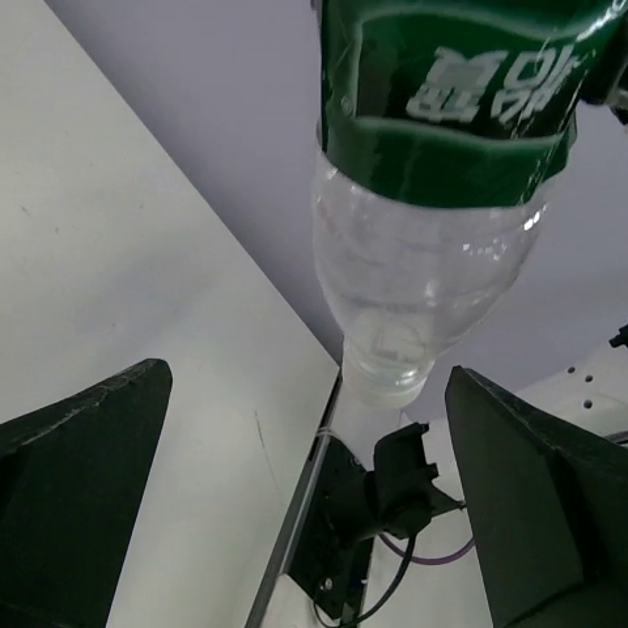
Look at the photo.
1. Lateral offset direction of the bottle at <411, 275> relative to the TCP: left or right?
right
